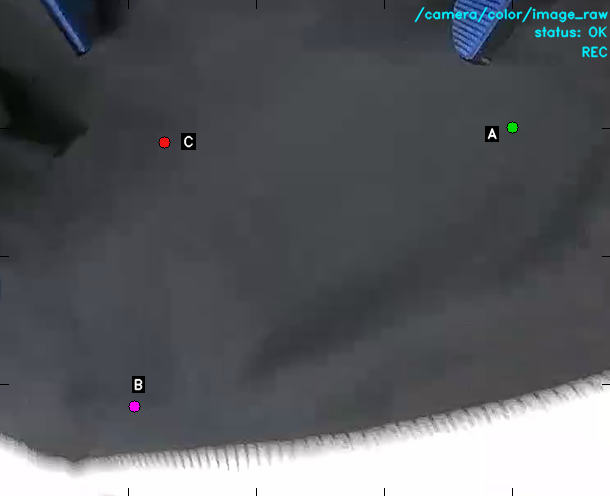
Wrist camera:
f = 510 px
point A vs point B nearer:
Point A.
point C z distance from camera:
15.0 cm.
